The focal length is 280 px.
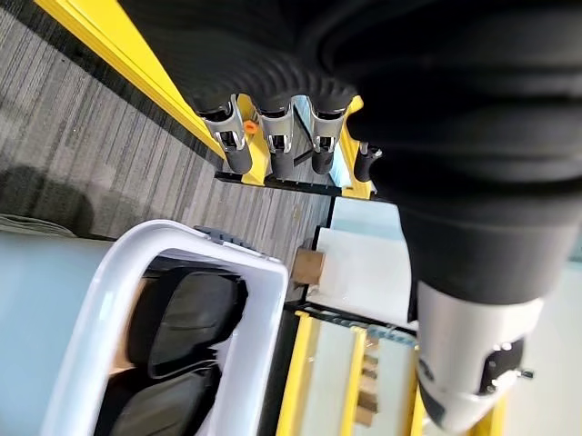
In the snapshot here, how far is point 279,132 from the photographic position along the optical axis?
15.8 centimetres

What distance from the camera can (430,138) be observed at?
5.0cm

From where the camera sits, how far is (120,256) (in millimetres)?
228

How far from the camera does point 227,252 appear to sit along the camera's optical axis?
36.6 centimetres

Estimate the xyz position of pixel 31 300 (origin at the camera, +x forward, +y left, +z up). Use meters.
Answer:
(0.293, 0.275, -0.067)

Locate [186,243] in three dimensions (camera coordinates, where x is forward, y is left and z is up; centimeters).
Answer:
(29.3, 11.4, -0.9)

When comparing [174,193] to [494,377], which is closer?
[494,377]

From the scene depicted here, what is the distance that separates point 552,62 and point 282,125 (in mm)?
127

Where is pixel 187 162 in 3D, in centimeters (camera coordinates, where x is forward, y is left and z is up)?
(87.0, 33.5, 22.2)

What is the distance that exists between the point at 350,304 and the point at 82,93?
155.1 cm

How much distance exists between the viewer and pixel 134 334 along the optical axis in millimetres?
311

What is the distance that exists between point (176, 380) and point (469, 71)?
0.426 m

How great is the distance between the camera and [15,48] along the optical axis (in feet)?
1.514

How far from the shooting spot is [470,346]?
66 millimetres

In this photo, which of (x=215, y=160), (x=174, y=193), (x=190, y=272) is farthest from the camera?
(x=215, y=160)

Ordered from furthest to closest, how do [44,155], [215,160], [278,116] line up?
1. [215,160]
2. [44,155]
3. [278,116]

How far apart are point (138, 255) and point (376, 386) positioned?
1.645m

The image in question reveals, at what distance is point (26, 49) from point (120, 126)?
0.201 meters

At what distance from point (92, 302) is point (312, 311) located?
4.743 ft

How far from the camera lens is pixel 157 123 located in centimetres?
75.1

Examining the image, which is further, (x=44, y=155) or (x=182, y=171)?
(x=182, y=171)

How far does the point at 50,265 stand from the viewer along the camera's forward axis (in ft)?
0.981

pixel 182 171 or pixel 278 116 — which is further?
pixel 182 171
